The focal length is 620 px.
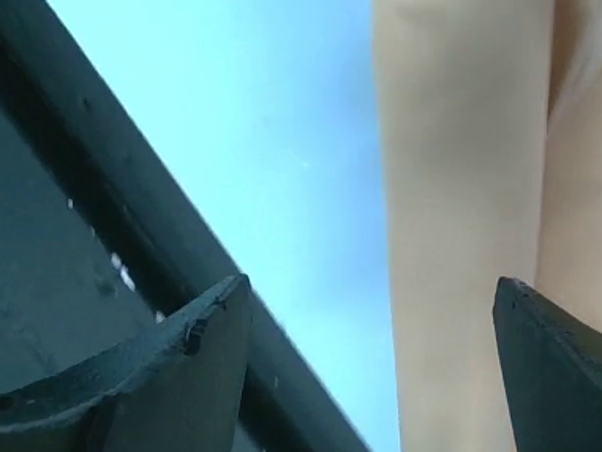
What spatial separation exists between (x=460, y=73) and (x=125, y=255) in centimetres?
15.7

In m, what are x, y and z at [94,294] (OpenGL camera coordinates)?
(-0.085, -0.028, -0.268)

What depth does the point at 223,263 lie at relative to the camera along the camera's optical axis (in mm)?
253

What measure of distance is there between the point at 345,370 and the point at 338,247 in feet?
0.17

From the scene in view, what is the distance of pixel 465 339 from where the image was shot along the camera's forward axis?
0.19m

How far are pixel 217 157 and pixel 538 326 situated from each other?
0.16 metres

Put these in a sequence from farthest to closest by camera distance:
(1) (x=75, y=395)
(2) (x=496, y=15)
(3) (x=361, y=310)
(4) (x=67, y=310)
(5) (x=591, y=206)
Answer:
(4) (x=67, y=310), (3) (x=361, y=310), (5) (x=591, y=206), (2) (x=496, y=15), (1) (x=75, y=395)

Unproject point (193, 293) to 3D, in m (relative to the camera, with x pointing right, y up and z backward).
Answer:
(-0.044, -0.027, -0.264)

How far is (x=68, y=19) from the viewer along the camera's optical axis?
0.24 metres

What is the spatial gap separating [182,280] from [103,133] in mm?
66

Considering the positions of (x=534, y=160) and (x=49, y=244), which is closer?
(x=534, y=160)

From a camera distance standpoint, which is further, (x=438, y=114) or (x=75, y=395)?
(x=438, y=114)

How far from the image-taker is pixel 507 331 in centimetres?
13.5

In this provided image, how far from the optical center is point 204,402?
11.4cm

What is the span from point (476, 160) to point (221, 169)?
101 millimetres

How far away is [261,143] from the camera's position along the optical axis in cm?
23.3

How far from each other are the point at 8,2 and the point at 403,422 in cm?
21.3

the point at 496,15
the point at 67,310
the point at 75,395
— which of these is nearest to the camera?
the point at 75,395

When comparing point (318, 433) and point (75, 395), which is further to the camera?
point (318, 433)

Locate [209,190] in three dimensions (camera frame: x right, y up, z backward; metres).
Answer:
(-0.035, 0.014, -0.243)

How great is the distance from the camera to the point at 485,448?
19.3 centimetres

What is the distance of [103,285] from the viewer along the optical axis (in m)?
0.27

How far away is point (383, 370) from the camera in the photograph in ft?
0.82
